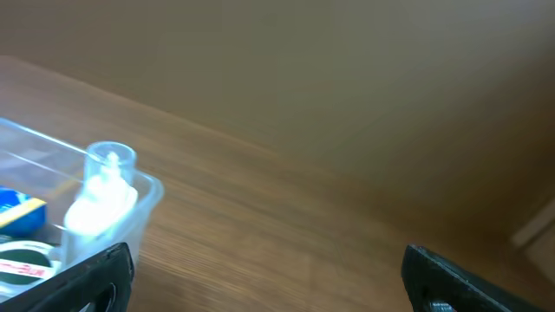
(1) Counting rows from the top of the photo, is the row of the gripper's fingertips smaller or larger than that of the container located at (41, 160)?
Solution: The row number is larger for the gripper's fingertips.
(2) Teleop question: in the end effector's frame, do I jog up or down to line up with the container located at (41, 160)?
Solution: The gripper should go down.
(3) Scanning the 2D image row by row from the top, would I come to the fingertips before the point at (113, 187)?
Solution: Nope.
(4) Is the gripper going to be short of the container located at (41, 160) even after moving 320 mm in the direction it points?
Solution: Nope.
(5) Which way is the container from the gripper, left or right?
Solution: Left, that's it.
